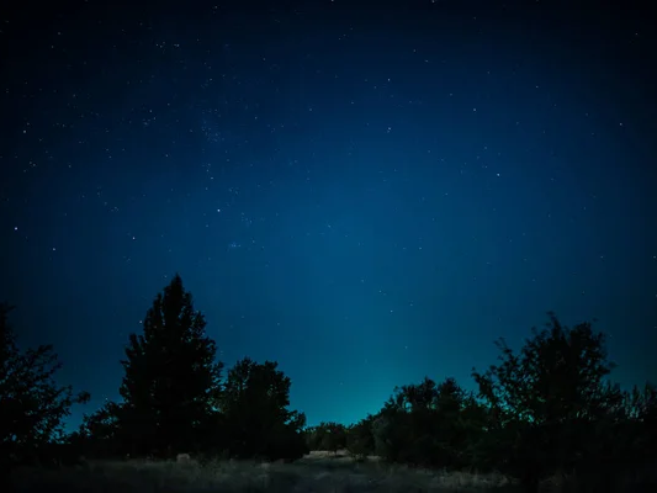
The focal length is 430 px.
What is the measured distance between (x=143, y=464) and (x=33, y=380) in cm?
644

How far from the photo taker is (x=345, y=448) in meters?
47.2

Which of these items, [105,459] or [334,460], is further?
[334,460]

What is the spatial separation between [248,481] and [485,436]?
6.73 meters

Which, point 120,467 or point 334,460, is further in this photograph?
point 334,460

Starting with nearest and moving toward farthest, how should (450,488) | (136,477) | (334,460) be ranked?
(136,477) → (450,488) → (334,460)

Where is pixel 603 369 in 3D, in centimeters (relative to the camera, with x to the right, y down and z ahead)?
(809, 363, 1235)

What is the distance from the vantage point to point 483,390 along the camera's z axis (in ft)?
41.5

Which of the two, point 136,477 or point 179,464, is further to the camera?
point 179,464

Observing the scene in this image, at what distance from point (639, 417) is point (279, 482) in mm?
12564

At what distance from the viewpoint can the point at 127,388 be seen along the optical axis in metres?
20.8

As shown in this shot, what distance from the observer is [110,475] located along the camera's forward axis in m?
11.2

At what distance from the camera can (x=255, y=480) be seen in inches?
486

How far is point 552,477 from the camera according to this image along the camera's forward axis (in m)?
12.0

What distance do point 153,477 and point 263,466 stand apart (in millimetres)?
6484

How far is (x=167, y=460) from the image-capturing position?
684 inches

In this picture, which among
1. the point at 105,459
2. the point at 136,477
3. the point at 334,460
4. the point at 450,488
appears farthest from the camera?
the point at 334,460

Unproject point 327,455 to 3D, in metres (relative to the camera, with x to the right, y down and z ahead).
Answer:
(-0.08, 17.81, 36.27)

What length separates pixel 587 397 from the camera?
12052mm

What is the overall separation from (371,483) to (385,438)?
12454mm

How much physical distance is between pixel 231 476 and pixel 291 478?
7.90 feet

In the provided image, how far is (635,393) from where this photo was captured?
13.9 metres

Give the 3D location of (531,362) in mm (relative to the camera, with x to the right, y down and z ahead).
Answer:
(6128, 3526, 12696)
